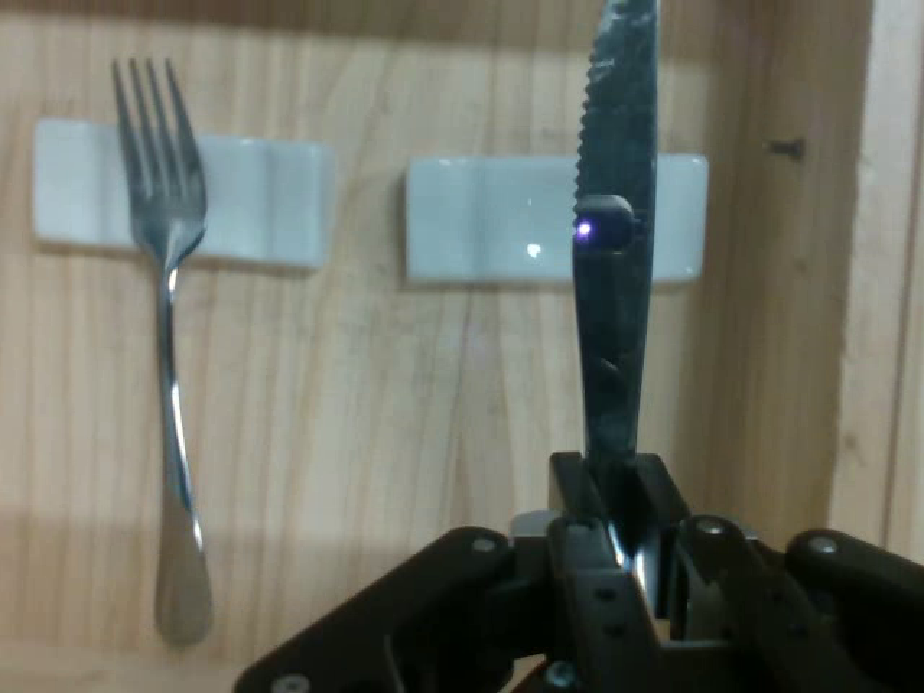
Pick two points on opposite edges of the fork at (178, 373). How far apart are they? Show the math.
True size ~ 22.0 cm
Edge pixels: (154, 63), (199, 639)
Size in pixels = sqrt((199 - 154)**2 + (639 - 63)**2) = 578 px
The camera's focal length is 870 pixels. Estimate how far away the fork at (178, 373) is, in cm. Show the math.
Distance from the camera = focal length * true size / size in pixels = 870 * 22.0 / 578 = 33.1 cm
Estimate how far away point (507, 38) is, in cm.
33.0
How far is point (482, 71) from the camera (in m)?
0.331
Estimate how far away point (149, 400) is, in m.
0.336
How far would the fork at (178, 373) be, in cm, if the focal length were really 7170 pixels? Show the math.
Distance from the camera = focal length * true size / size in pixels = 7170 * 22.0 / 578 = 272.9 cm
